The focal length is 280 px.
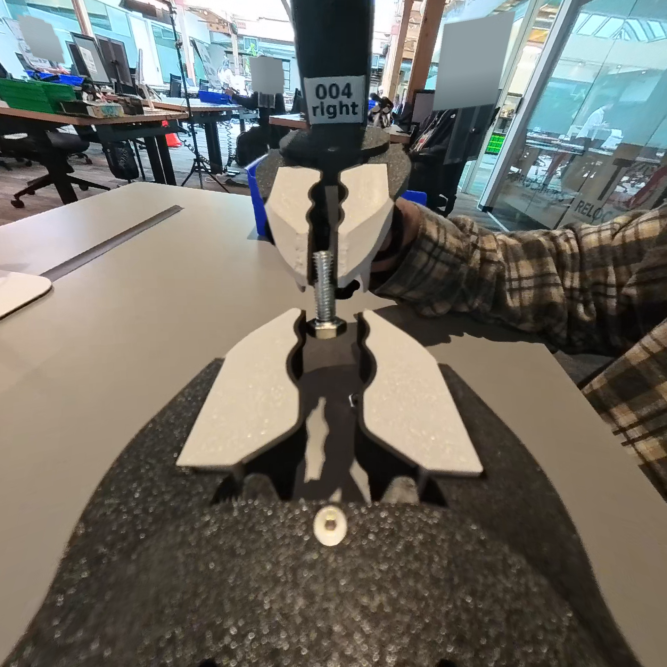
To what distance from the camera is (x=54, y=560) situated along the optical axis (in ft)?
0.464

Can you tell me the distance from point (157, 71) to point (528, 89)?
567.2cm

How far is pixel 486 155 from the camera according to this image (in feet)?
14.057

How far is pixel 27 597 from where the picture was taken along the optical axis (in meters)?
0.131

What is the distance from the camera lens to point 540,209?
9.994 feet

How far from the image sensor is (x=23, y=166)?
10.195 ft

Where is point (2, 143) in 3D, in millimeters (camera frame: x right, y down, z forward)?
(-2413, -1387, 2041)

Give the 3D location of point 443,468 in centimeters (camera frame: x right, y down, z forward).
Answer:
(2.5, 3.0, 6.3)

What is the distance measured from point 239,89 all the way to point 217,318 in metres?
5.288

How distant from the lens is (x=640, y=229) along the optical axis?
27.9cm

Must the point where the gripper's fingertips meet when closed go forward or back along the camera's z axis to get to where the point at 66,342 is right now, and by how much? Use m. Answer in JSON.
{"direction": "forward", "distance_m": 0.110}

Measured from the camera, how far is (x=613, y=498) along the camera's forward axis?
0.645ft

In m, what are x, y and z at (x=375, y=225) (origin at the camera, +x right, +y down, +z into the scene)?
(0.020, -0.051, 0.132)

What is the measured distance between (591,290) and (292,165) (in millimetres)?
337

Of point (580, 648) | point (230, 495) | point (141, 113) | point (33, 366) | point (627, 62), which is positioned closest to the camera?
point (580, 648)

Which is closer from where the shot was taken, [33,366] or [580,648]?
[580,648]

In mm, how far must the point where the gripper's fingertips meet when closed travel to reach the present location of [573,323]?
324

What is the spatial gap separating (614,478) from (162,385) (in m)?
0.356

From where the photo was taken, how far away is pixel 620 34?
239.4 cm

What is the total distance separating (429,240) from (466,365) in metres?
0.132

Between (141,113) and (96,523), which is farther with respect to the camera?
(141,113)

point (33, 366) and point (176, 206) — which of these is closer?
point (33, 366)

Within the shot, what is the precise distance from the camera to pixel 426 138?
1604 mm

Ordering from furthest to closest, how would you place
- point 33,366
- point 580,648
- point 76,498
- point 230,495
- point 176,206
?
point 176,206 > point 33,366 > point 76,498 > point 230,495 > point 580,648

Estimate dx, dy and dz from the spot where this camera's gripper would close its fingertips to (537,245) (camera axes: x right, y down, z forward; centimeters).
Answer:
(22.1, -8.6, 15.9)

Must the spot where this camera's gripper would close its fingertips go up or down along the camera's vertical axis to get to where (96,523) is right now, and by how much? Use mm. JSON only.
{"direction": "down", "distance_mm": 45}

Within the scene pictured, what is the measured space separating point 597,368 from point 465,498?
433 mm
